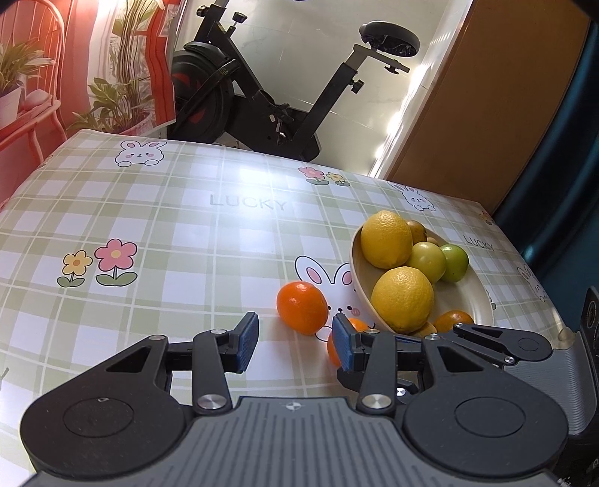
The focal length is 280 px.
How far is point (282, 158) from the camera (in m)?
0.42
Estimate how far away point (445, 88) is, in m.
0.48
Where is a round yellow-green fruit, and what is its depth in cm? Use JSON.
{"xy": [402, 298], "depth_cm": 20.5}
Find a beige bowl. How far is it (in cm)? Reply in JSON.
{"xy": [467, 295], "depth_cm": 29.8}
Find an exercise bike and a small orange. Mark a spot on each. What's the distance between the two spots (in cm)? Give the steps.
Exercise bike: at (204, 71), depth ≈ 87.5 cm
Small orange: at (302, 308), depth ≈ 20.0 cm
Gap in the image plane ≈ 82.0 cm
Depth gap = 87.5 - 20.0 = 67.5 cm
Straight-line distance = √(gap in the image plane² + depth gap²) = √(82.0² + 67.5²) = 106.2 cm
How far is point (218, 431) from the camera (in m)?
0.05
